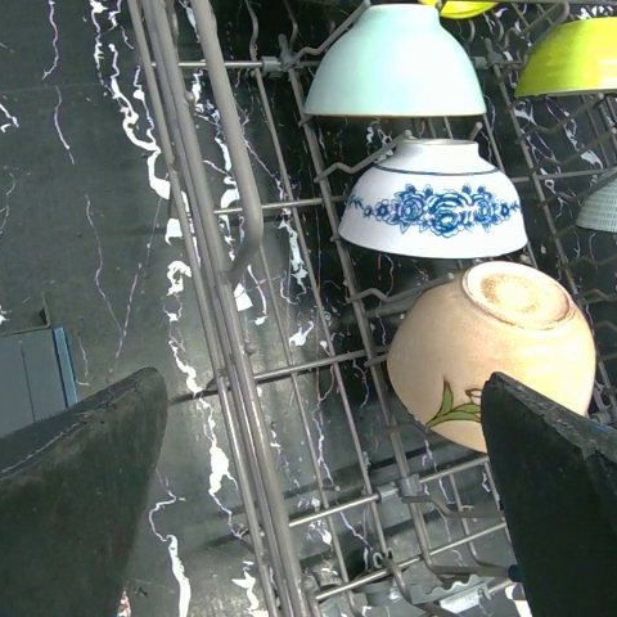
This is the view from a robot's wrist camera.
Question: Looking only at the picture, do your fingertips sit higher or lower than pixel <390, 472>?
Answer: higher

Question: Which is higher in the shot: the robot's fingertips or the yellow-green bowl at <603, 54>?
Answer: the yellow-green bowl at <603, 54>

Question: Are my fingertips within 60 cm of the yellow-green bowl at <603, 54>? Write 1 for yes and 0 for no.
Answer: 1

